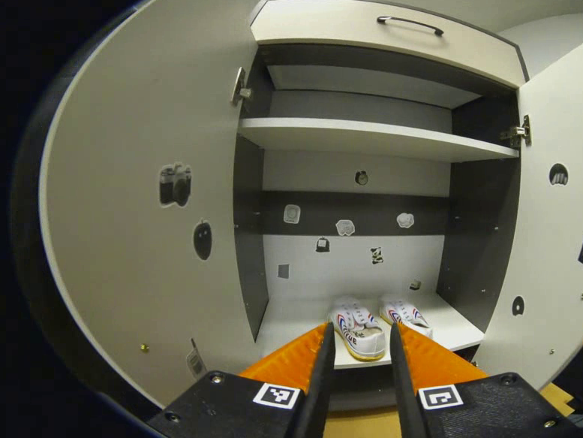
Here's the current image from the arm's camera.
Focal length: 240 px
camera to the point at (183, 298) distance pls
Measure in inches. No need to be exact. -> 8 inches
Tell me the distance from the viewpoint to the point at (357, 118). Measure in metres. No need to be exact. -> 0.55 metres
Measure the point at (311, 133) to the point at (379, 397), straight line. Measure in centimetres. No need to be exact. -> 68 centimetres
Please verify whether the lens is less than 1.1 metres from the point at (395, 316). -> Yep
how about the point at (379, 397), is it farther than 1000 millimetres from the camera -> Nope
